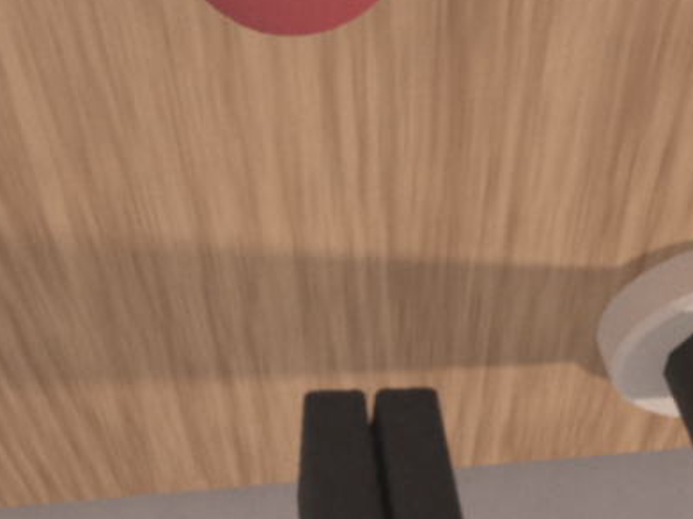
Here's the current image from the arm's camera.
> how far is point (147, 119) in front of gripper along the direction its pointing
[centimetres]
16.5 cm
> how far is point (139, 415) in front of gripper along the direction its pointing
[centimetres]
16.6 cm
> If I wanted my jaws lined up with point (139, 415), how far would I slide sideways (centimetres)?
5.3 cm to the left
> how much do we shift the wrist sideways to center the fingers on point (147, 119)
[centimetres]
3.9 cm to the left
